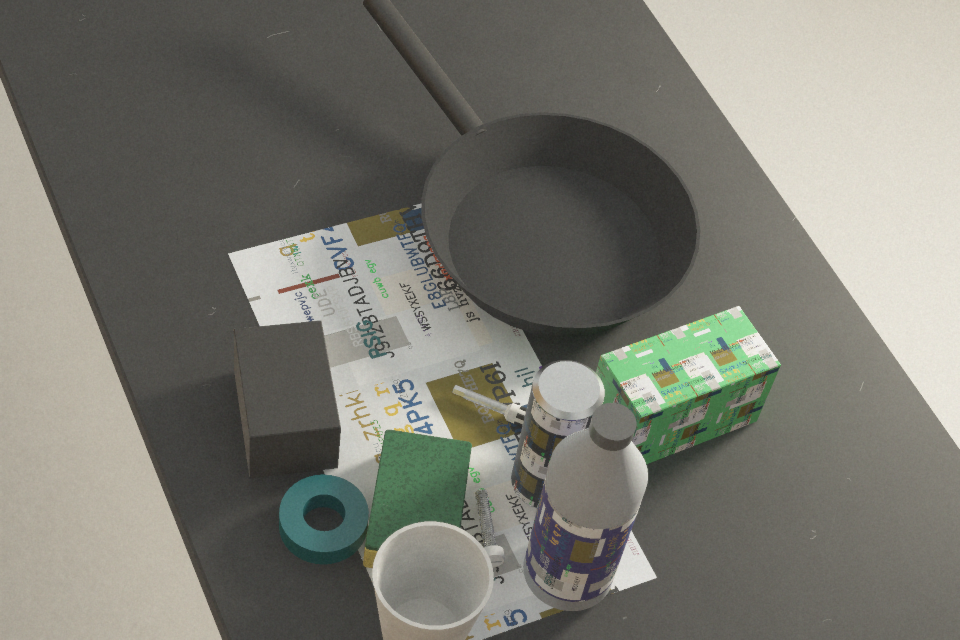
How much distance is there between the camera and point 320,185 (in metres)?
1.498

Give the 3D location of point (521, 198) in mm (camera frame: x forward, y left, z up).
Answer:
(1508, -37, 108)

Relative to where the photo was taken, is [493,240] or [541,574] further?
[493,240]

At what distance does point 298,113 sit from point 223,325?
0.818 ft

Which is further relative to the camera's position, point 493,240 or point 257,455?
point 493,240

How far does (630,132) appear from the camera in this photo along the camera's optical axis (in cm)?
157.8

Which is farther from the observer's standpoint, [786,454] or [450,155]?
[450,155]

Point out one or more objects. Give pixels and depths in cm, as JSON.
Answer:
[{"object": "bolt", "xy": [488, 529], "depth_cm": 129.0}]

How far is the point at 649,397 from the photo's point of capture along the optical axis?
129.7 cm

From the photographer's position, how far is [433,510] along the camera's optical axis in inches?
50.05

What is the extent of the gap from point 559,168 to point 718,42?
1.145m

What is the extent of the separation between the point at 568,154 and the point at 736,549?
0.408 meters

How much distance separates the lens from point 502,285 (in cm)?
144.6

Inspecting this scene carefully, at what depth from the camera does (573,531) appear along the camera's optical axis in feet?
3.880

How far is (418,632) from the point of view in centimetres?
115.8

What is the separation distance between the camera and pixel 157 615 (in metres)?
1.929

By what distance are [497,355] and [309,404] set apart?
190 mm

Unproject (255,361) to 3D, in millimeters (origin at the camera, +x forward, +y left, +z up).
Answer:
(1305, 172, -32)
